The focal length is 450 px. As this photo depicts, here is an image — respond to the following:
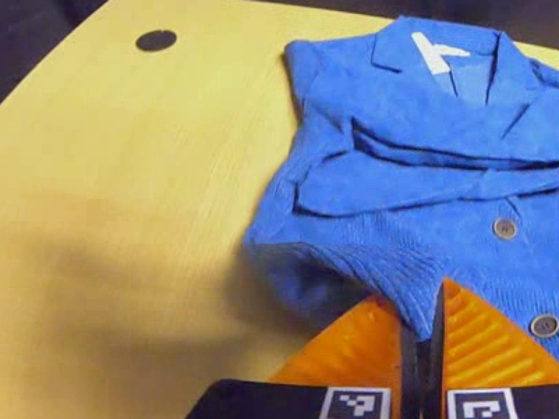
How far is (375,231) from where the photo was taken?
0.336 metres

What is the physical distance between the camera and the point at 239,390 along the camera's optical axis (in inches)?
3.51

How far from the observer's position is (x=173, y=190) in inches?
15.22

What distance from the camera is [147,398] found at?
10.89 inches

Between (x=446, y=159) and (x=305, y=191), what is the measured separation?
12.9 centimetres

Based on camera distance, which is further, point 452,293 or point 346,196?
point 346,196

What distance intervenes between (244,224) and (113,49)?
0.349 meters

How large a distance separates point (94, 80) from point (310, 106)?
0.275 metres

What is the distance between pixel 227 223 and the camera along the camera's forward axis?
36.5 centimetres

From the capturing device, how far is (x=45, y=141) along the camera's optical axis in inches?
16.91

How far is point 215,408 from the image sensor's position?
8.3cm

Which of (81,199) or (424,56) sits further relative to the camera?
(424,56)

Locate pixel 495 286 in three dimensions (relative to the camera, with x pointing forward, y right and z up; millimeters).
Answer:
(285, 147, -67)

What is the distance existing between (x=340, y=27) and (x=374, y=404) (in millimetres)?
585

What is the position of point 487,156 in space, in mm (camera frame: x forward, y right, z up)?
(358, 182, 51)

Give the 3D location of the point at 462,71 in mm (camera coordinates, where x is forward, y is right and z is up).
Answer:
(484, 219, 191)

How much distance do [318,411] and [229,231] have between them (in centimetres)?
28.5

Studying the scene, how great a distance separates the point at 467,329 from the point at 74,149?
0.419 metres

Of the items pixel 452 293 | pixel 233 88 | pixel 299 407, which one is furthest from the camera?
pixel 233 88

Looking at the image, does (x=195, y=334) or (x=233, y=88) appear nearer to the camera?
(x=195, y=334)

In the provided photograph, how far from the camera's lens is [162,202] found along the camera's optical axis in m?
0.379

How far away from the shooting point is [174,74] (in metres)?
0.493

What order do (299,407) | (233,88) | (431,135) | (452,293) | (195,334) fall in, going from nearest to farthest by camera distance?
(299,407)
(452,293)
(195,334)
(431,135)
(233,88)
